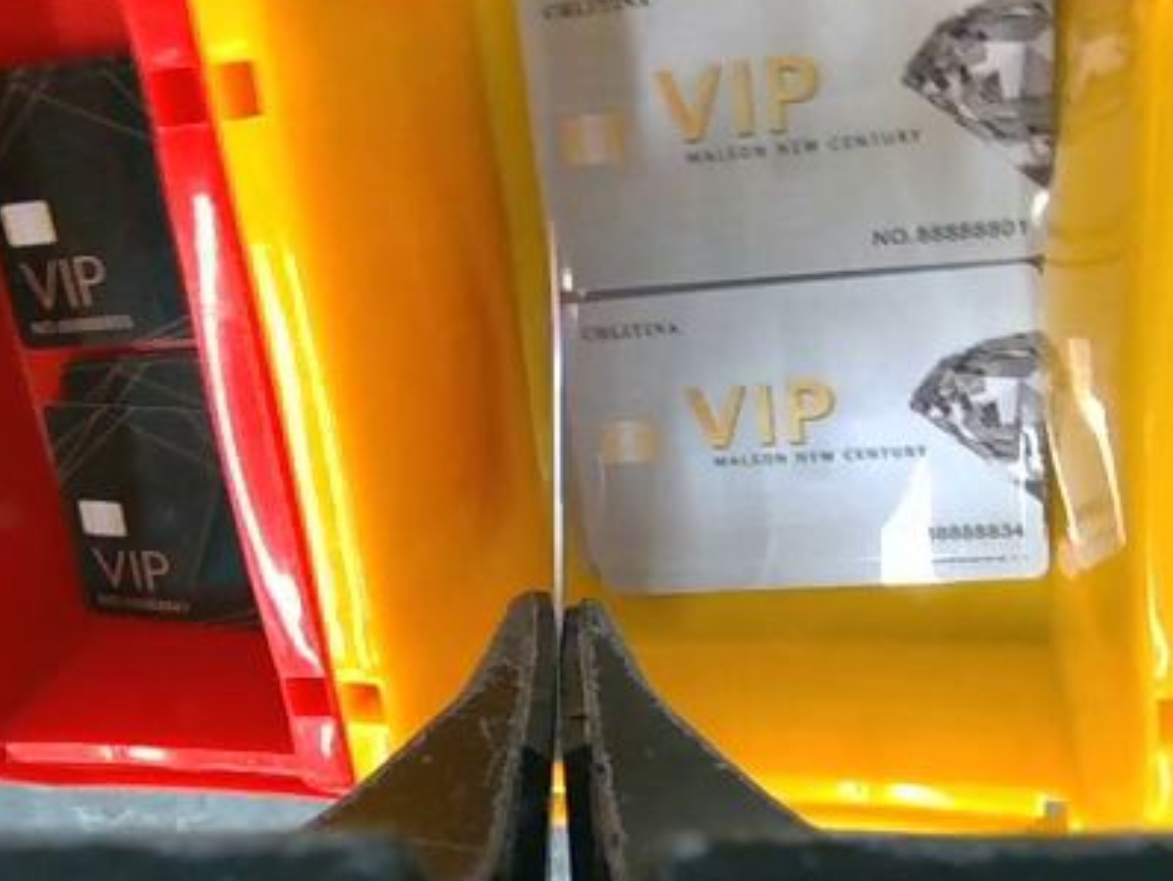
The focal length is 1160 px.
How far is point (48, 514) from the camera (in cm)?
26.4
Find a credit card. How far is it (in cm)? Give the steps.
Position in the image: (57, 134)
Edge pixels: (42, 64), (99, 341)
Apparent size = √((99 − 42)² + (341 − 64)²) = 283 px
Actual size ≈ 5.6 cm
Depth = focal length × actual size / apparent size = 1160 × 5.6 / 283 = 23.0 cm
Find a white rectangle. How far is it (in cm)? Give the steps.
Position in the image: (803, 104)
Edge pixels: (538, 144), (1049, 76)
Apparent size = √((1049 − 538)² + (144 − 76)²) = 516 px
Actual size ≈ 8.4 cm
Depth = focal length × actual size / apparent size = 1160 × 8.4 / 516 = 18.9 cm
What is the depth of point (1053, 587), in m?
0.209
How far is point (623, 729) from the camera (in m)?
0.099
